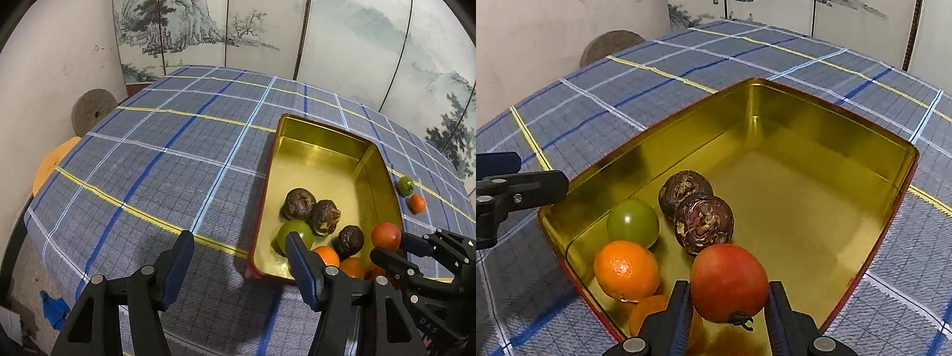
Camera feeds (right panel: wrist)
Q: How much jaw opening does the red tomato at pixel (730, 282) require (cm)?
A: 3.0 cm wide.
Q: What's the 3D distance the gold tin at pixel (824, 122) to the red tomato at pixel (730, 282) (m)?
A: 0.200 m
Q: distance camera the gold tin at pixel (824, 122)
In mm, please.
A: 245 mm, roughly.
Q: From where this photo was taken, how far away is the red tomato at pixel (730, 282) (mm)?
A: 103 mm.
